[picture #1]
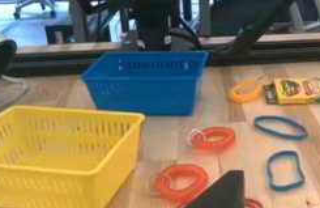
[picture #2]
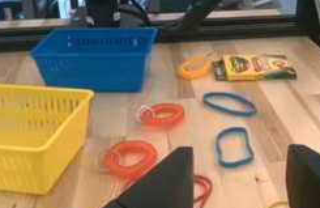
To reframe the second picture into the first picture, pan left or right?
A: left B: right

A

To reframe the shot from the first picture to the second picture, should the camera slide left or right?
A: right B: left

A

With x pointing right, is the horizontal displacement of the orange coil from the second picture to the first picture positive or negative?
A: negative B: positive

B

